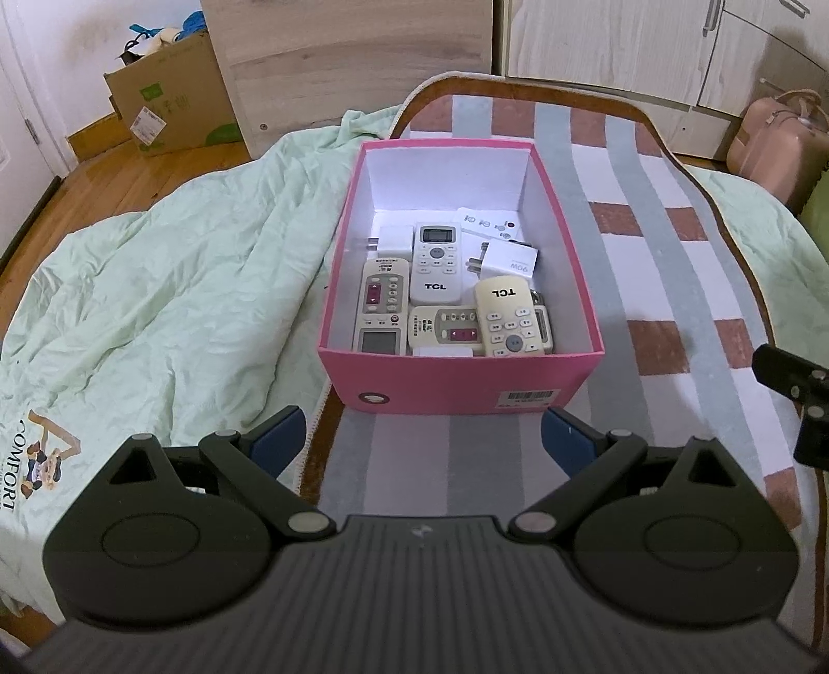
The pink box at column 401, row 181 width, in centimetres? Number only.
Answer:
20.7
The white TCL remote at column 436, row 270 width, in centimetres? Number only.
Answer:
5.0
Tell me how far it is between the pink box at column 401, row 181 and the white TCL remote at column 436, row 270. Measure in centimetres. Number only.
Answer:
13.2
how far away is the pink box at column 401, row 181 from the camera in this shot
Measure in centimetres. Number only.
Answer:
46.0
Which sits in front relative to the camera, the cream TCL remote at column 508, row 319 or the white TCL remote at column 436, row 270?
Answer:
cream TCL remote
